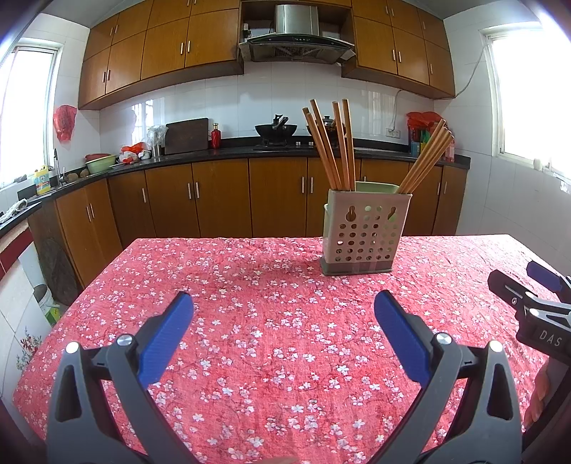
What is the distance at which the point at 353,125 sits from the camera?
1782 mm

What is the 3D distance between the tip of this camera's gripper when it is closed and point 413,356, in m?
0.084

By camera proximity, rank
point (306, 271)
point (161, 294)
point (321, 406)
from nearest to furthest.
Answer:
1. point (321, 406)
2. point (161, 294)
3. point (306, 271)

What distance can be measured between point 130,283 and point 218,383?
250 millimetres

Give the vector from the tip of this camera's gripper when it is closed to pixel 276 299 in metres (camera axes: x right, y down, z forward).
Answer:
(-0.012, 0.058, 0.169)

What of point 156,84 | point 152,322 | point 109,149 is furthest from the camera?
point 109,149

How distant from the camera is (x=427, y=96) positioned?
161.0cm

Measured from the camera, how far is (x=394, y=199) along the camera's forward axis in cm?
29.4

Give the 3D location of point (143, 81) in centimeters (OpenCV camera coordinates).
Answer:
(-113.7, -121.8, 116.4)

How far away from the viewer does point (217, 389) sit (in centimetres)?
16.7

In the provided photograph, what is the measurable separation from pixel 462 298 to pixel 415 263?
0.125 meters

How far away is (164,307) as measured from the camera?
0.876 feet

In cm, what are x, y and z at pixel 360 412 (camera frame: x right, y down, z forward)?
(7.0, 16.4, 14.2)

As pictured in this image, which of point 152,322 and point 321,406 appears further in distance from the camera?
point 321,406

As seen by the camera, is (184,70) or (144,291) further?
(184,70)

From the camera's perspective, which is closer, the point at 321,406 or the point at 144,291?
the point at 321,406

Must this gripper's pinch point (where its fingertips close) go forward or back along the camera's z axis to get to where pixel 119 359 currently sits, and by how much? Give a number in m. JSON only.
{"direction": "back", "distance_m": 0.079}

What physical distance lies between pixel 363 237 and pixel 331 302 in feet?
0.366

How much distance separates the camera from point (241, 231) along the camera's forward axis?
1.511 meters

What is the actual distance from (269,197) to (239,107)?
93.0cm

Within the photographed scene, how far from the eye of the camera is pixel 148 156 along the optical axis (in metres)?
1.636

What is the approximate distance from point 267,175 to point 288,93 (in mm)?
898

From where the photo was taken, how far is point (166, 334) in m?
0.076

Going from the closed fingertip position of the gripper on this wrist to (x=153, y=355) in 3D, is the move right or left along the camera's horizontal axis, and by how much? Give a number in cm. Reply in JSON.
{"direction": "left", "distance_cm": 5.0}

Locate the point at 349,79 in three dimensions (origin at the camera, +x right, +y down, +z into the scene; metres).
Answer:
(0.594, -1.414, 1.598)

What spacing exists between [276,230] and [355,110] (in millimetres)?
1326

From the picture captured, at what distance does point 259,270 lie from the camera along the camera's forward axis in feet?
1.198
